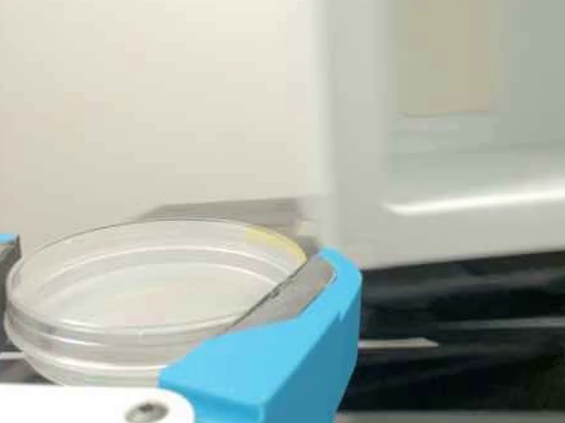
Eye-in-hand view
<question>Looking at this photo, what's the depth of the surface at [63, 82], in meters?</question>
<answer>Roughly 1.071m.</answer>
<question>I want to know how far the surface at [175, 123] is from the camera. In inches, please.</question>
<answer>The depth is 42.0in.</answer>
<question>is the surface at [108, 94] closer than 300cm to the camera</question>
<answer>yes</answer>
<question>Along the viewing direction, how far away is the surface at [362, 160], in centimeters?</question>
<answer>Around 33.6cm.</answer>
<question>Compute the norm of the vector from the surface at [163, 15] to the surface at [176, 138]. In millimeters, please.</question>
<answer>roughly 213mm</answer>
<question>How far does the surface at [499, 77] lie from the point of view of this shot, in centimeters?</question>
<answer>It's roughly 56.7cm from the lens.</answer>
